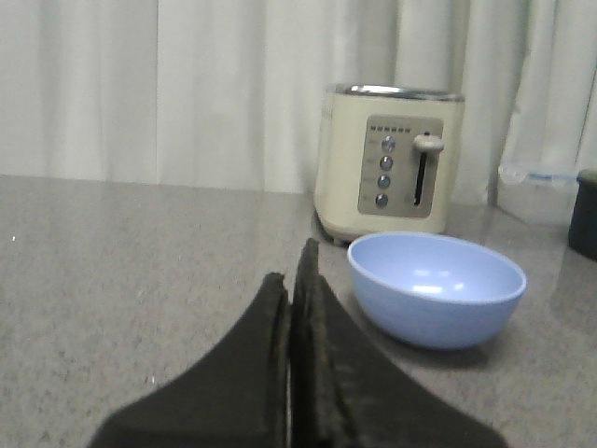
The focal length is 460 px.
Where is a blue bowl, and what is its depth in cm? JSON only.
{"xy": [437, 287], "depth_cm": 41.0}
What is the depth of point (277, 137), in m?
0.771
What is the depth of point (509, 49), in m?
0.743
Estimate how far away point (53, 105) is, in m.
0.751
